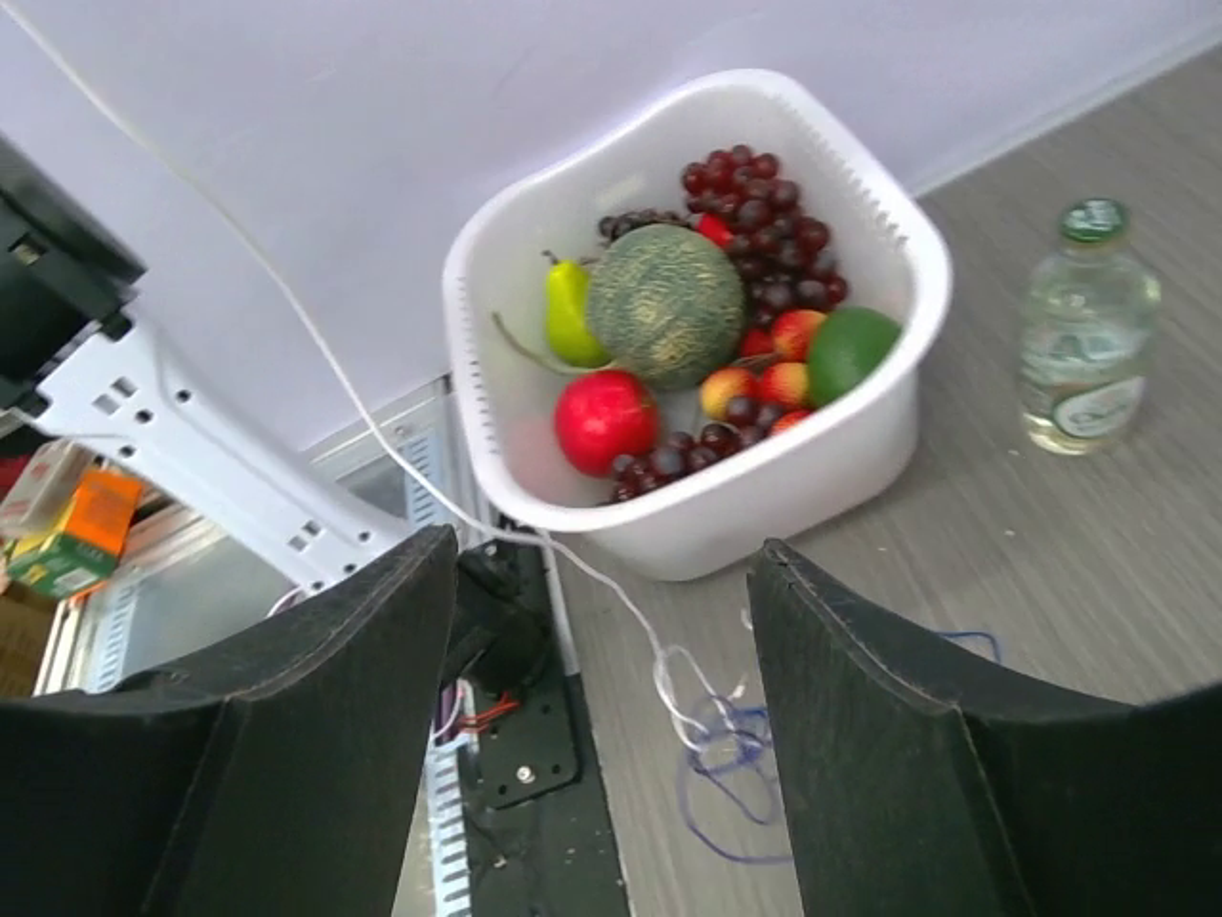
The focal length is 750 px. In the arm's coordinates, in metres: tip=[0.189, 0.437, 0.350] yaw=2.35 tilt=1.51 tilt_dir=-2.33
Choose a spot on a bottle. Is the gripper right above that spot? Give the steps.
Bottle: pixel (1093, 297)
Where the gripper would land: (856, 832)
Offset right in the picture ~ 0.168 m
Offset up in the picture ~ 0.200 m
Picture right, in the arm's axes = (cos(yaw), sin(yaw)) = (cos(2.35), sin(2.35)) = (-0.703, 0.711)
Picture up, in the arm's axes = (-sin(yaw), cos(yaw)) = (-0.711, -0.703)
Move = offset right * picture right + offset up * picture up = 0.168 * (-0.703, 0.711) + 0.200 * (-0.711, -0.703) = (-0.260, -0.021) m
New position = tip + move = (0.189, 0.437) + (-0.260, -0.021) = (-0.071, 0.416) m
Length of the move = sqrt((-0.260)**2 + (-0.021)**2) = 0.261 m
Lined up (within 0.02 m)? 0.261 >= 0.02, so no
